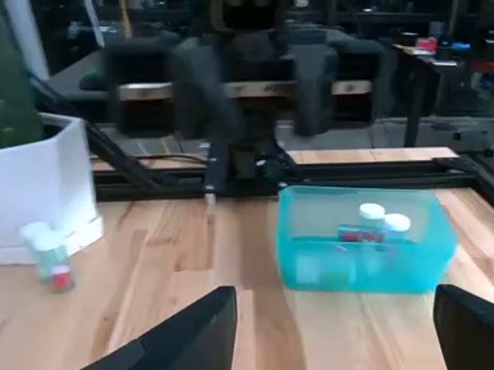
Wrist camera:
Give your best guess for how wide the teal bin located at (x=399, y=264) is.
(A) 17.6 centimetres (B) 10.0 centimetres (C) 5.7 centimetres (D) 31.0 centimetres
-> A
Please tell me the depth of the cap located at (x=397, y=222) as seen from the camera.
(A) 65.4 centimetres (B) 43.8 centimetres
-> B
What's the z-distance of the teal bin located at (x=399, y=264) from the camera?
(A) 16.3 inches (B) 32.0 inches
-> A
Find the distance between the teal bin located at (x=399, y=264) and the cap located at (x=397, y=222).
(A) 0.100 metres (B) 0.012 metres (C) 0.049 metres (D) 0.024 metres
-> C
